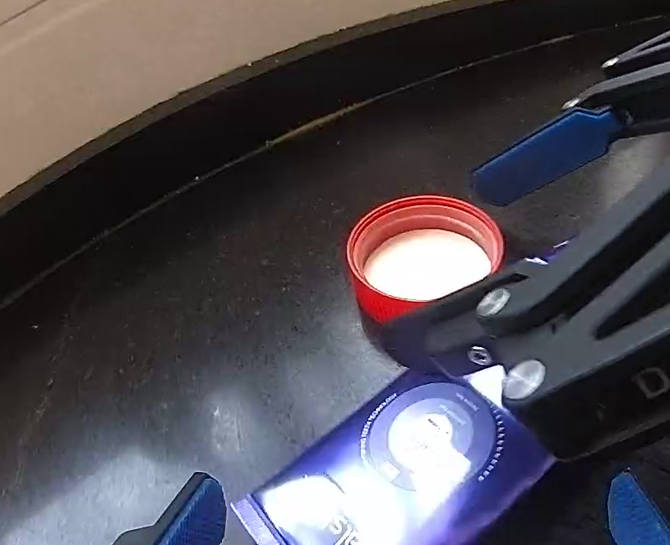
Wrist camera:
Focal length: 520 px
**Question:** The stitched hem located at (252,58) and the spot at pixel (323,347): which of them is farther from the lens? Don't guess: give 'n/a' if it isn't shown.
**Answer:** n/a

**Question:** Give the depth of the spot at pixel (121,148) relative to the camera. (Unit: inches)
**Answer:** 8.2 inches.

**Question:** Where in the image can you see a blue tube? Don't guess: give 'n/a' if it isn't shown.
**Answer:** (402,505)

